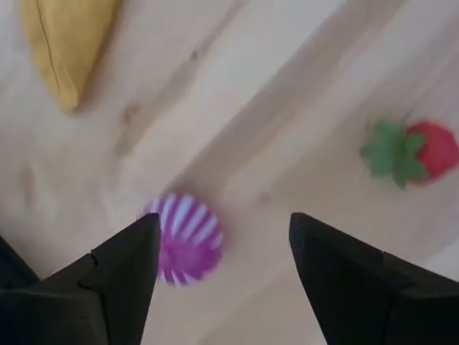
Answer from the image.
fingers to the green leaf cap at (412, 152) forward along the approach axis = 4.8cm
L/R of the green leaf cap at (412, 152) w.r.t. gripper = right
up/down move to align with the green leaf cap at (412, 152) (tool frame) = 1.5cm up
